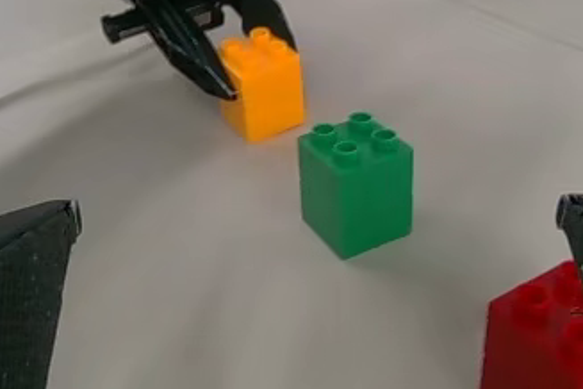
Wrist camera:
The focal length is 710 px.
[request] I need the width of the green cube.
A) 0.8 inches
B) 1.6 inches
C) 0.5 inches
D) 1.1 inches
[reply] B
